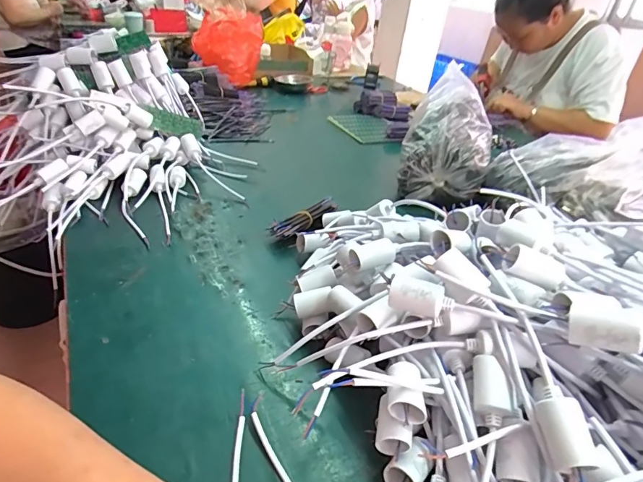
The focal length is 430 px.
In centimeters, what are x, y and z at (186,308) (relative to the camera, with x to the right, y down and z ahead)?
(-16.1, 8.1, 50.1)

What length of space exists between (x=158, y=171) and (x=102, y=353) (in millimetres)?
408

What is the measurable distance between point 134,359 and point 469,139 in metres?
0.637

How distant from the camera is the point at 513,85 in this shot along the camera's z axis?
1.489 meters

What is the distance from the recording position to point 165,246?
612 millimetres

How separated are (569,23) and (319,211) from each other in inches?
45.38

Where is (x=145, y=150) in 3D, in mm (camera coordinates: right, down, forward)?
(-328, -168, 779)

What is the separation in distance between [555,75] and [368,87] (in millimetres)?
571

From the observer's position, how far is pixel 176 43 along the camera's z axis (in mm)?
1866

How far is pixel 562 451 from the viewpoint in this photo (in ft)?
0.939

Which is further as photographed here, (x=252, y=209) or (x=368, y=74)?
(x=368, y=74)

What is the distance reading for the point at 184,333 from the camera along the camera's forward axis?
46.4cm

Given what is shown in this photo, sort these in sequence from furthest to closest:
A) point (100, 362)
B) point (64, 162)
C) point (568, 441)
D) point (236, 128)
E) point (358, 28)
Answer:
point (358, 28)
point (236, 128)
point (64, 162)
point (100, 362)
point (568, 441)

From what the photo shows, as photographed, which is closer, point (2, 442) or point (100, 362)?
point (2, 442)

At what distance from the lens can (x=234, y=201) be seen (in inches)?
29.92

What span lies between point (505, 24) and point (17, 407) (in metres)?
1.474

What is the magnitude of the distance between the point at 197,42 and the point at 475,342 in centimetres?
135.2

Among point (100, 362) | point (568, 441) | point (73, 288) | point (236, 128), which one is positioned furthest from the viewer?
point (236, 128)

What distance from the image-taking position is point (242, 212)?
72.7cm

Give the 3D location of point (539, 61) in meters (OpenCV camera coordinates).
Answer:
(0.691, -0.570, 1.407)

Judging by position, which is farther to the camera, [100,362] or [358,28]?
[358,28]

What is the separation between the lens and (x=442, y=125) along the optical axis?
0.784 m

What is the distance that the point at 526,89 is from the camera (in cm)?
146.0
